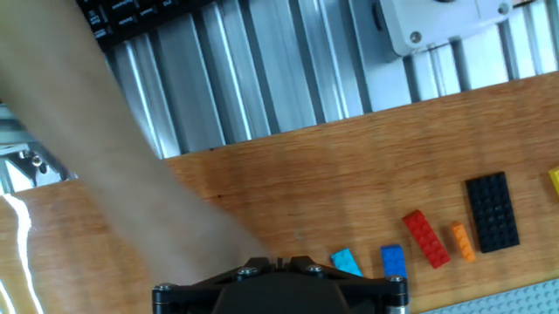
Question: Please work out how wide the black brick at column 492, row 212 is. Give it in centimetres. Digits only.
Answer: 3

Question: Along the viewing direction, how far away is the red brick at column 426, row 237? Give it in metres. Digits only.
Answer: 0.33

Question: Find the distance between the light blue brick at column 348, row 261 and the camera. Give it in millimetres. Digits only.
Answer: 336

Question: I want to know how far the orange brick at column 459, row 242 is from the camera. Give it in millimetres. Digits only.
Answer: 326

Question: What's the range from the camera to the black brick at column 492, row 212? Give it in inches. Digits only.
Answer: 13

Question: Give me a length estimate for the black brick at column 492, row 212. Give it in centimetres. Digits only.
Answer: 6

